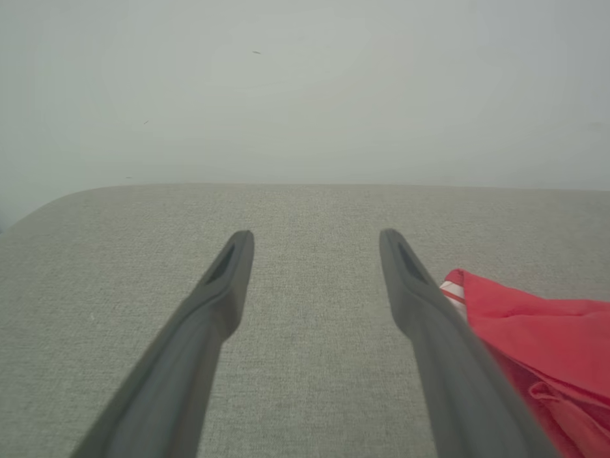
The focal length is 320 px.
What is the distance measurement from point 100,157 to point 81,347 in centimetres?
50.4

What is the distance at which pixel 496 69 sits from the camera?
1.684ft

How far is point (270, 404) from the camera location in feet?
0.640

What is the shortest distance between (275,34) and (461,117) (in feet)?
1.174

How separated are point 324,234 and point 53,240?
0.938 ft

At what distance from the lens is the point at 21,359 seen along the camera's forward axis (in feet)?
0.745

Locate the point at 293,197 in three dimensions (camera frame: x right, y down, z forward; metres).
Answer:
(-0.013, -0.041, 0.416)

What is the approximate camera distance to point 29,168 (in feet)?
2.094

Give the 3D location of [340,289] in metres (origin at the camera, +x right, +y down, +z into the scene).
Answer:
(0.030, 0.050, 0.266)

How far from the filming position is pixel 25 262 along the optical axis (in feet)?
1.055

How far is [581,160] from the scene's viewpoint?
0.597 m

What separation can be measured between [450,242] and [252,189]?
0.263 meters

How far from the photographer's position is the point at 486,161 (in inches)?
23.87

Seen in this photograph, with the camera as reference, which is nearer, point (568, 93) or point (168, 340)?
point (168, 340)

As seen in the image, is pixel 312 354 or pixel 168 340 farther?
pixel 312 354

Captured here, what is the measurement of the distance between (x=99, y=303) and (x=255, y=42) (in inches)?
17.31

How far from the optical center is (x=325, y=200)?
0.403 m

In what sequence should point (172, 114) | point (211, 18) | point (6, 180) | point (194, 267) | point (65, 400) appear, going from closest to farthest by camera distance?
1. point (65, 400)
2. point (194, 267)
3. point (211, 18)
4. point (172, 114)
5. point (6, 180)

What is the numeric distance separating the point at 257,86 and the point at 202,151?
6.35 inches

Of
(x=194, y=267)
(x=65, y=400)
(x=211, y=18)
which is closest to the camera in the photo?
(x=65, y=400)

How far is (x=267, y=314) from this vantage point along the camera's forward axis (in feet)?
0.814

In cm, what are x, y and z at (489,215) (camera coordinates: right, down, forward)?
(22.0, -1.6, 36.4)

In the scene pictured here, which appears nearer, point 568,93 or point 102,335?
point 102,335
